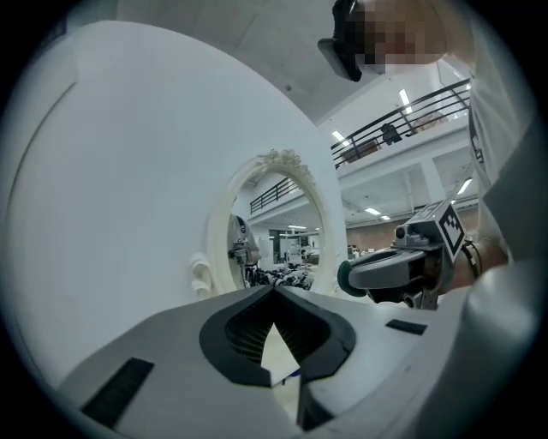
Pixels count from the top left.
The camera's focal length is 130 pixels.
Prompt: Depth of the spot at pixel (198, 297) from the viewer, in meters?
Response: The depth is 0.293 m.

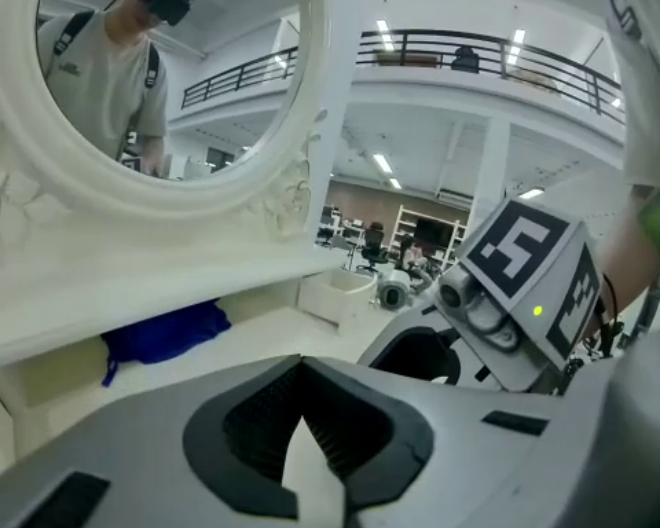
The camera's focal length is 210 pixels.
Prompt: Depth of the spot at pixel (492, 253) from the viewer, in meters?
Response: The depth is 0.118 m.

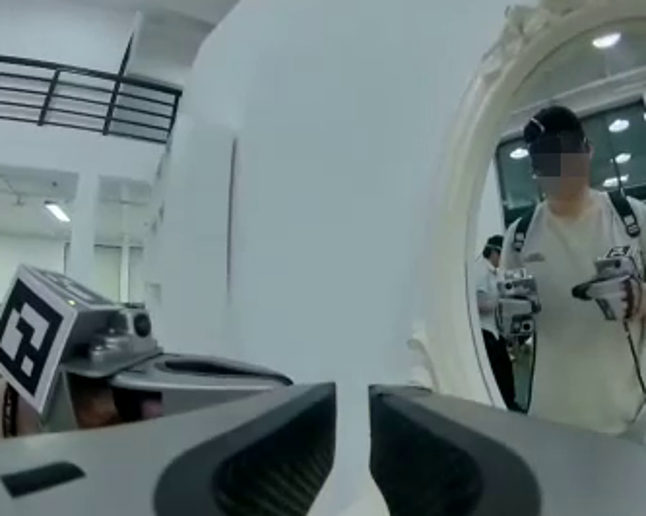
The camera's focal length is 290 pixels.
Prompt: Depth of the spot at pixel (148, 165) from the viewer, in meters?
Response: The depth is 3.078 m.

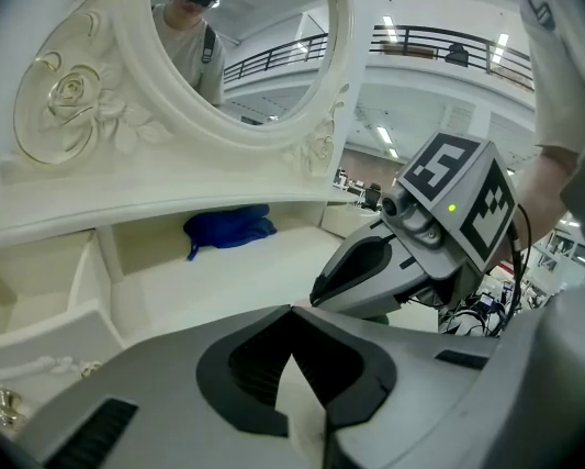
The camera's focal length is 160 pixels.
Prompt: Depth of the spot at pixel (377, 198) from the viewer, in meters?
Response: The depth is 4.152 m.

